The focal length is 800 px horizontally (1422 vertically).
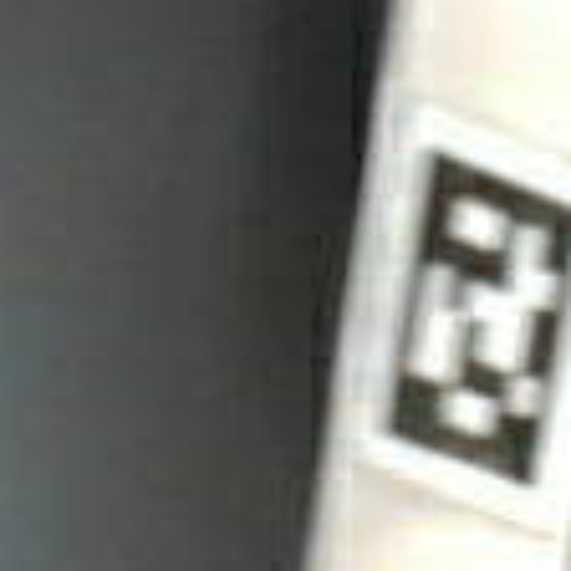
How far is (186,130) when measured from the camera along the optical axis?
12.3 cm

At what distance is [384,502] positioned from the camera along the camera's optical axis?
0.09 metres

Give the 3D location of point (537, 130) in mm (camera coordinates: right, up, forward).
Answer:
(28, 10, 89)

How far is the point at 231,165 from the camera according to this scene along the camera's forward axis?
0.12m

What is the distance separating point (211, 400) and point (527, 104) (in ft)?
0.19

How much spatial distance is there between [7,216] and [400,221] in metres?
0.06

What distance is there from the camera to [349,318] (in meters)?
0.12

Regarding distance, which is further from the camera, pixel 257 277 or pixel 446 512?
pixel 257 277

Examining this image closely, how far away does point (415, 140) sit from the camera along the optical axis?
90 millimetres

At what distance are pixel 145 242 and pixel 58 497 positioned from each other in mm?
26

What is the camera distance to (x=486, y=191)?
90mm

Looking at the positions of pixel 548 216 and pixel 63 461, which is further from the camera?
pixel 63 461

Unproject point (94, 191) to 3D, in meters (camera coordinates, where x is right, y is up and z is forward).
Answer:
(-0.028, 0.008, 0.125)

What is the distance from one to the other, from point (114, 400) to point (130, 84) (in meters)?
0.03

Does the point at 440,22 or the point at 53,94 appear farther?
the point at 53,94

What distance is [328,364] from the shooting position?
0.12 meters

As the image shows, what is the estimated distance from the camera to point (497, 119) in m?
0.09

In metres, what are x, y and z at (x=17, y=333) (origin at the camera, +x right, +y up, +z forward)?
(-0.039, -0.004, 0.128)

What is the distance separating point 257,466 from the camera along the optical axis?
0.416ft
